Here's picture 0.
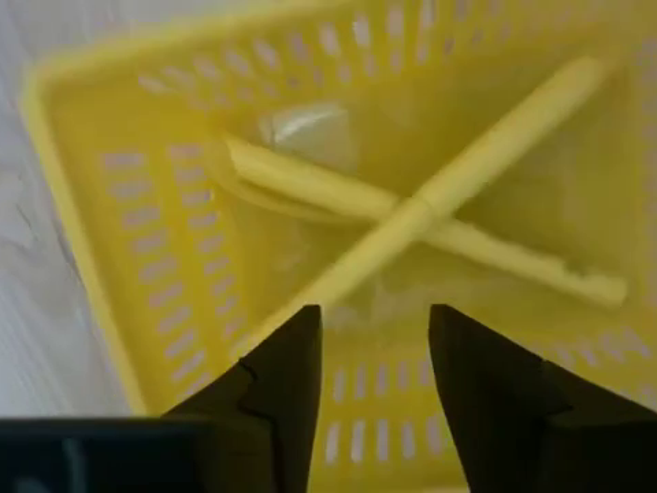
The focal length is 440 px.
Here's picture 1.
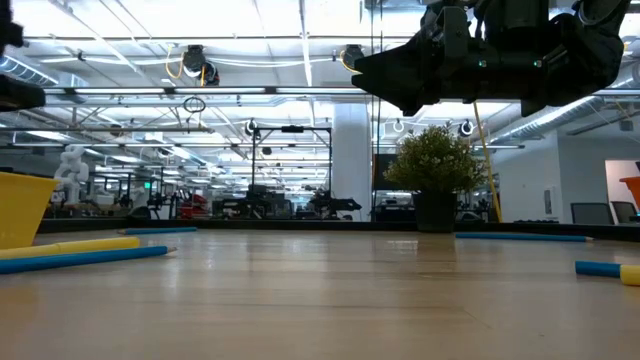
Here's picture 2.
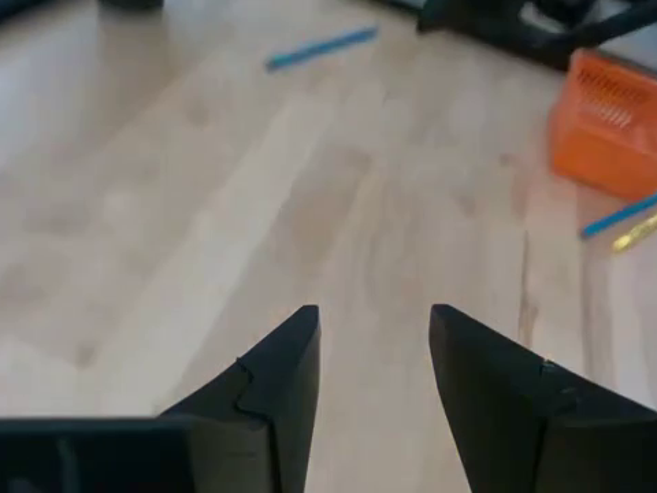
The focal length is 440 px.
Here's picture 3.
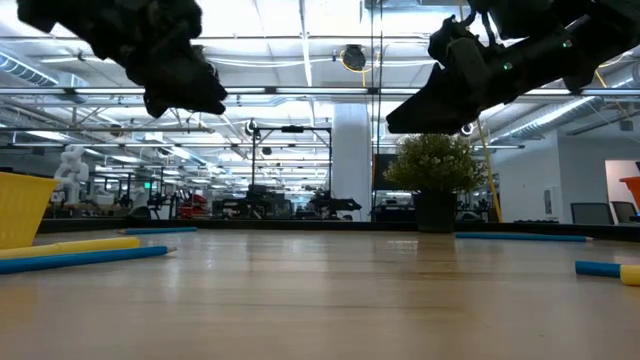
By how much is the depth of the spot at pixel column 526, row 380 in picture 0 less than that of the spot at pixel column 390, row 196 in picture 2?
290 mm.
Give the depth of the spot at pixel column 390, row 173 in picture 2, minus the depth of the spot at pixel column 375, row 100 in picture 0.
236 mm.
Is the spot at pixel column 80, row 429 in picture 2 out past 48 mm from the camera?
No.
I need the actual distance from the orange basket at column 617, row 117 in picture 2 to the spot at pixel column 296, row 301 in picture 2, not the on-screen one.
Around 439 mm.
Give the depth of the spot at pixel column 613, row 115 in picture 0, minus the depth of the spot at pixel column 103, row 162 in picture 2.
-191 mm.
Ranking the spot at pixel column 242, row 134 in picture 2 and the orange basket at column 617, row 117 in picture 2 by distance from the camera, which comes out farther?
The orange basket at column 617, row 117 in picture 2.
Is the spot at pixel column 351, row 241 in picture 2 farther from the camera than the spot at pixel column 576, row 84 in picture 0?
Yes.
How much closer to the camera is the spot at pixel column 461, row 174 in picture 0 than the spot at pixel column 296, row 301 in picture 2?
154 mm.
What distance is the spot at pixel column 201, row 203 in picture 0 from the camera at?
Around 144 mm.
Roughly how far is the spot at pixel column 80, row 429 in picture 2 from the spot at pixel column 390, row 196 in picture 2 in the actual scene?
Around 334 mm.
